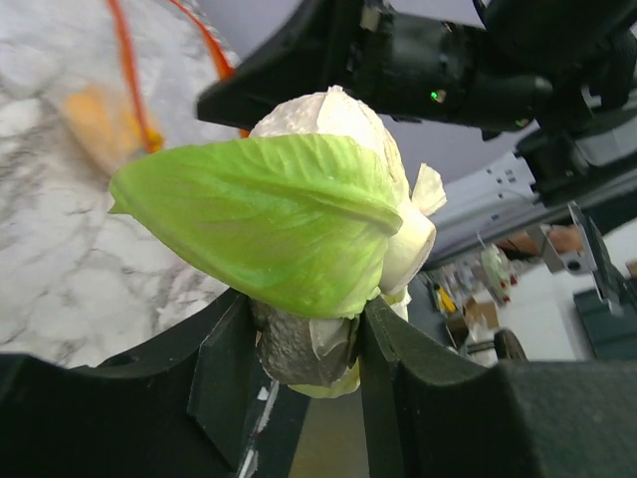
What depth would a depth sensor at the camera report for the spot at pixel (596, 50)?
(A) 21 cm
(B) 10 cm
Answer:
(A) 21 cm
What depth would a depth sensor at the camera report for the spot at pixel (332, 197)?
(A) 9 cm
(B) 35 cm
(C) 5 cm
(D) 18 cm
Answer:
(A) 9 cm
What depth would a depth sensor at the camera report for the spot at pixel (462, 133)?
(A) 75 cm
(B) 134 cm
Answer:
(A) 75 cm
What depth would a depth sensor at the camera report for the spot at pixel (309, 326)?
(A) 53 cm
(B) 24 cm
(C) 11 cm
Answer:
(C) 11 cm
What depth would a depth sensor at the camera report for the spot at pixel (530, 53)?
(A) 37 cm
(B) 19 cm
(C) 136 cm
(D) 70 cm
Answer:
(B) 19 cm
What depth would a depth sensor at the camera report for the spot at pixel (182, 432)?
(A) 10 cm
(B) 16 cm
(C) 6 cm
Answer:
(C) 6 cm
